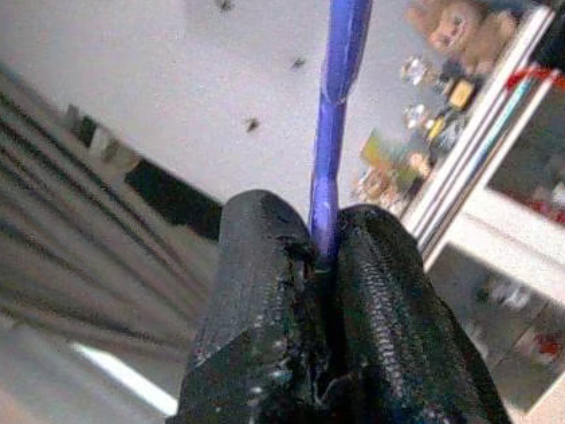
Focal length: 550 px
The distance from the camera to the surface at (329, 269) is 8cm.
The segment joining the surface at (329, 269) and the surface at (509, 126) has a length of 53cm.
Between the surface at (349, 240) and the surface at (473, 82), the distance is 112cm.
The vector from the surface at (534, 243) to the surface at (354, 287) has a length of 100cm.
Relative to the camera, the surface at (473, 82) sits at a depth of 110cm.
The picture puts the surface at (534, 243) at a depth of 97cm.
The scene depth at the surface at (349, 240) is 8cm.
